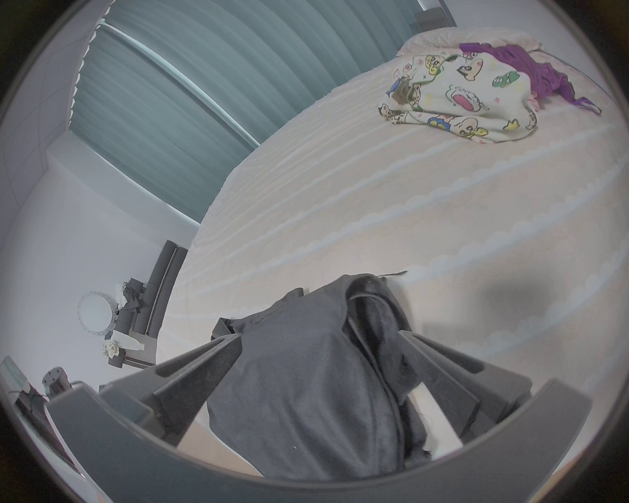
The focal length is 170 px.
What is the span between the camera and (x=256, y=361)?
164 mm

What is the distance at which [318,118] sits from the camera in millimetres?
569

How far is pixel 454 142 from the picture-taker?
165mm

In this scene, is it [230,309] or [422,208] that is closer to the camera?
[422,208]

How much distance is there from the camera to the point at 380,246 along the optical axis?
0.176m

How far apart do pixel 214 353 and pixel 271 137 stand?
4.177 feet

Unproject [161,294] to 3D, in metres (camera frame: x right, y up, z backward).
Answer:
(-1.776, -0.497, -1.515)

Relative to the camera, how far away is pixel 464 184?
14.0 cm

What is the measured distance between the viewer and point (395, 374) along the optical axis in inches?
3.77

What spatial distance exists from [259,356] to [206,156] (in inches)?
77.12

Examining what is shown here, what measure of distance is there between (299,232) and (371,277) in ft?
0.549

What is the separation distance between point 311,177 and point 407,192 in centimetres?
21.3

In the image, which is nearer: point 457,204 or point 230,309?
point 457,204

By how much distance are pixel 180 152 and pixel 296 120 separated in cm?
140.8

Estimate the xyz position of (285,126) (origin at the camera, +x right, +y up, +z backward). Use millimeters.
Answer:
(-184, 799, -921)

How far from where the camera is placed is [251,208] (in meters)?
0.475

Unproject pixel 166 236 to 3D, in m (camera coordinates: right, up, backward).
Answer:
(-1.926, 0.205, -1.768)

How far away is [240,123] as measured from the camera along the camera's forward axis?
1.174 meters

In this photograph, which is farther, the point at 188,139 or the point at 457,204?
the point at 188,139

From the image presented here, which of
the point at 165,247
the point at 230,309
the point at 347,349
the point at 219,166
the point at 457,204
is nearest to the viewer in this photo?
the point at 347,349

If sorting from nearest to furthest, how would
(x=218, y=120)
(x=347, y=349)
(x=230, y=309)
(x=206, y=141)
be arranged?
(x=347, y=349), (x=230, y=309), (x=218, y=120), (x=206, y=141)

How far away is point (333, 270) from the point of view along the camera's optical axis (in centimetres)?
19.9

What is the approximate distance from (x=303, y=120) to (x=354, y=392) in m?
0.976
